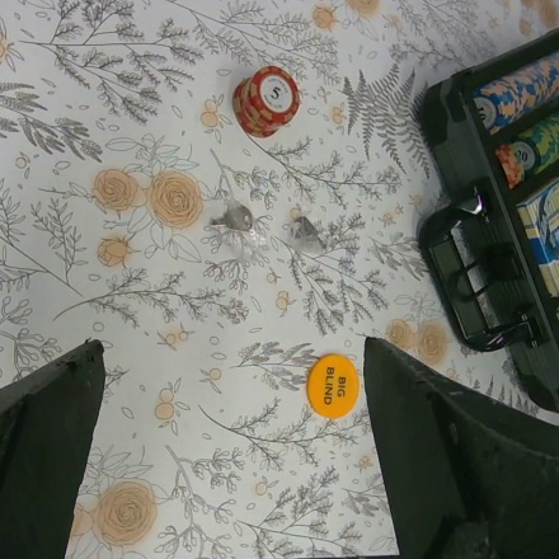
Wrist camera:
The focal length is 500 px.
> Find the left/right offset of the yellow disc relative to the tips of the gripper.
right 3.0 inches
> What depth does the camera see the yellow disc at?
15.2 inches
